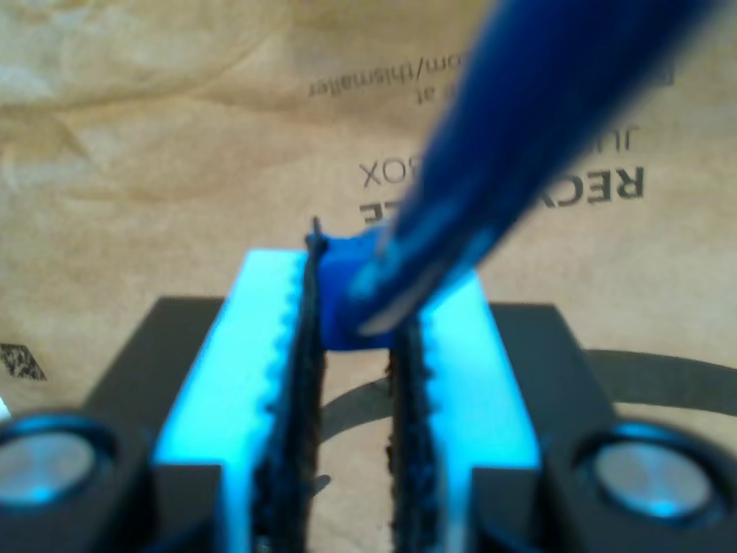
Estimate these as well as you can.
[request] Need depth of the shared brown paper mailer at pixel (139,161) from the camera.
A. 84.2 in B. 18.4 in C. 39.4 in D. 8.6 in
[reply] D. 8.6 in
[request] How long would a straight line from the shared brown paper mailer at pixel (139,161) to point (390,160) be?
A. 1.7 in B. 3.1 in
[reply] B. 3.1 in
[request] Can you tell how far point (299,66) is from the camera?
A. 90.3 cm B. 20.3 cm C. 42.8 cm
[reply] B. 20.3 cm
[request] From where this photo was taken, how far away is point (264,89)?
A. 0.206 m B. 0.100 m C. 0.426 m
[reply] A. 0.206 m
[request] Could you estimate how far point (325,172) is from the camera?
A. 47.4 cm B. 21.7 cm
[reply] B. 21.7 cm
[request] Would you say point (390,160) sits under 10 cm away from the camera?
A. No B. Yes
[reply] A. No
